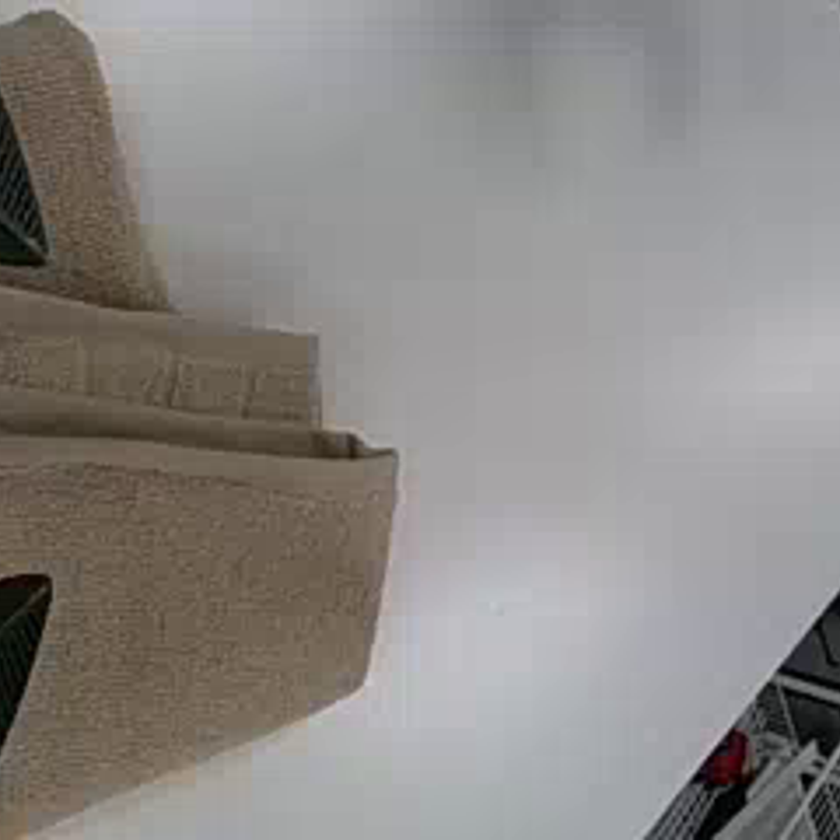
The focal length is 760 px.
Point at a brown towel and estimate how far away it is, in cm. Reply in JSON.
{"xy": [211, 551], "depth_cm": 27.0}
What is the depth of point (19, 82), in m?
0.250
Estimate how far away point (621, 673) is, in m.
0.426
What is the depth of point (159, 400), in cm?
27.1
